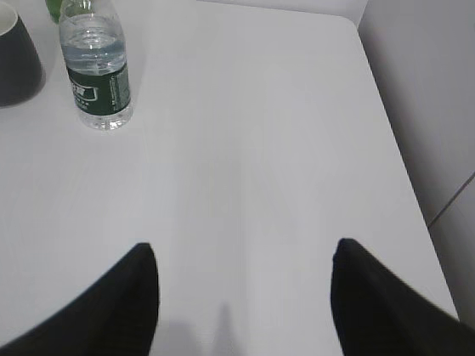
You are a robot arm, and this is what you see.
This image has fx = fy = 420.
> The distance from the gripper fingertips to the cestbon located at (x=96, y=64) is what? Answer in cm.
Close to 31.8 centimetres.
